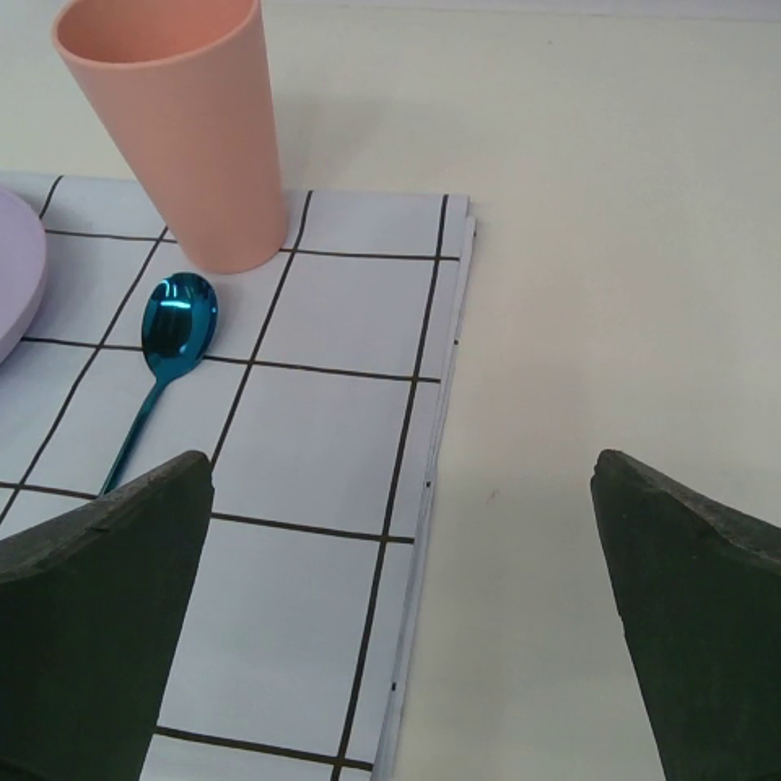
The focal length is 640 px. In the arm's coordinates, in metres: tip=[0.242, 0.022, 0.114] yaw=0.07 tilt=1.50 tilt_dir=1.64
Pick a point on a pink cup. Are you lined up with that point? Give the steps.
Pink cup: at (170, 72)
Spot straight below the gripper: (422, 607)
Gap right in the picture ≈ -0.090 m
Gap up in the picture ≈ 0.173 m
Picture right, in the arm's axes = (cos(yaw), sin(yaw)) = (cos(0.07), sin(0.07)) = (0.998, 0.070)
Picture up, in the arm's axes = (-sin(yaw), cos(yaw)) = (-0.070, 0.998)
Move = gap right × picture right + gap up × picture up = -0.090 × (0.998, 0.070) + 0.173 × (-0.070, 0.998) = (-0.102, 0.166) m
New position = tip + move = (0.242, 0.022) + (-0.102, 0.166) = (0.140, 0.188) m
Length of the move = √((-0.102)² + 0.166²) = 0.195 m
Lined up (within 0.02 m)? 0.195 ≥ 0.02, so no
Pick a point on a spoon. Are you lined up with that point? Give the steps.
Spoon: at (181, 313)
Spot straight below the gripper: (422, 607)
Gap right in the picture ≈ -0.113 m
Gap up in the picture ≈ 0.134 m
Picture right, in the arm's axes = (cos(yaw), sin(yaw)) = (cos(0.07), sin(0.07)) = (0.998, 0.070)
Picture up, in the arm's axes = (-sin(yaw), cos(yaw)) = (-0.070, 0.998)
Move = gap right × picture right + gap up × picture up = -0.113 × (0.998, 0.070) + 0.134 × (-0.070, 0.998) = (-0.122, 0.126) m
New position = tip + move = (0.242, 0.022) + (-0.122, 0.126) = (0.120, 0.148) m
Length of the move = √((-0.122)² + 0.126²) = 0.175 m
Lined up (within 0.02 m)? 0.175 ≥ 0.02, so no
